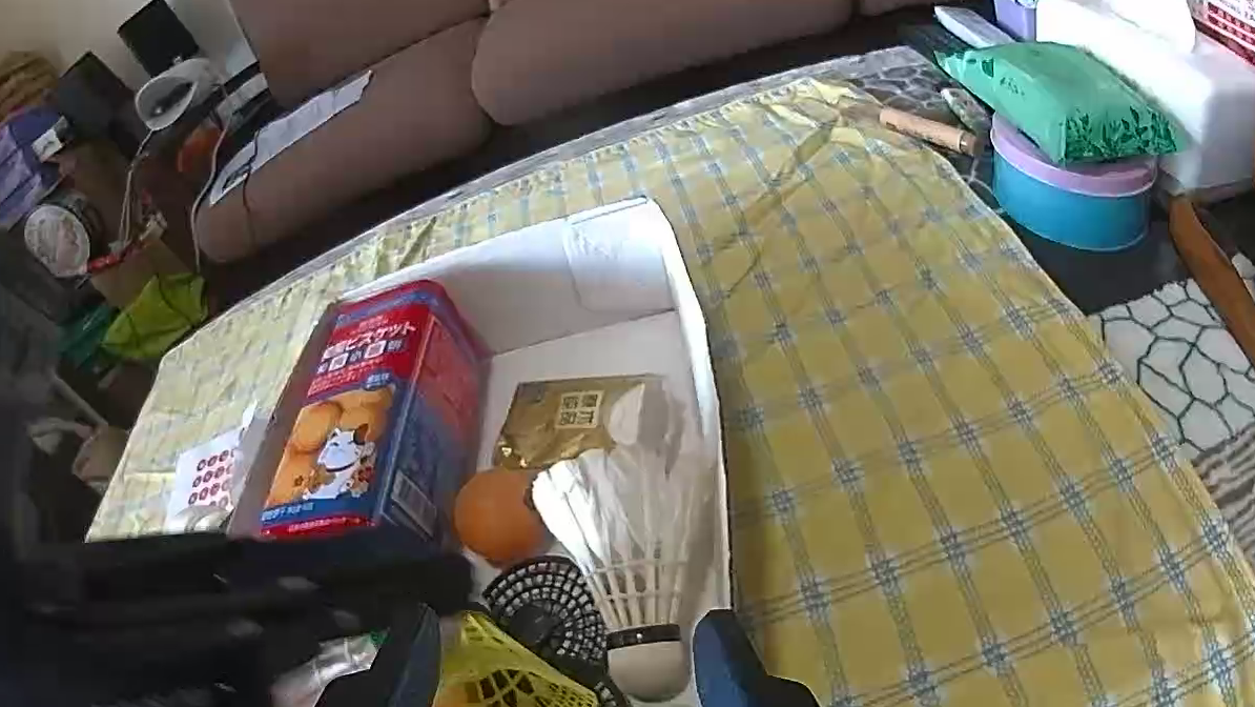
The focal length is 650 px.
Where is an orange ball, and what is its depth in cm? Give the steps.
Pixel: (496, 516)
Endpoints: (486, 470), (508, 566)
Size in the image = sqrt((508 - 486)^2 + (566 - 470)^2) = 98 px
Actual size ≈ 4.1 cm
Distance = focal length * actual size / size in the image = 650 * 4.1 / 98 = 27.2 cm
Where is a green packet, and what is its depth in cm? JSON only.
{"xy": [1064, 100], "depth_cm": 21.9}
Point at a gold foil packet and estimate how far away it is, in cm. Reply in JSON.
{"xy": [570, 416], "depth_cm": 28.6}
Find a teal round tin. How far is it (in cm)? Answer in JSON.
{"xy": [1074, 195], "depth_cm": 24.2}
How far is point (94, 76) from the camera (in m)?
1.19
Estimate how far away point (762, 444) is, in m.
0.27
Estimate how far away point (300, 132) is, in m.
1.02
